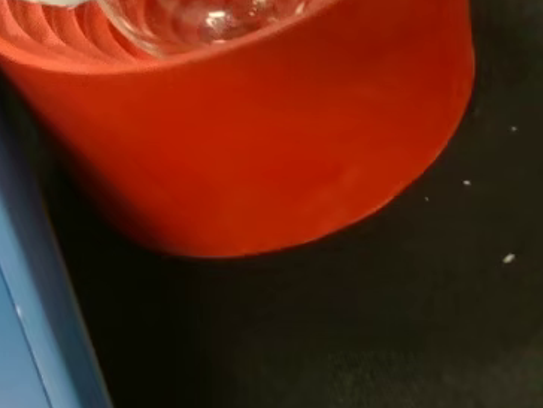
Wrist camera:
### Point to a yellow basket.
I can't answer that: there isn't a yellow basket in the photo.

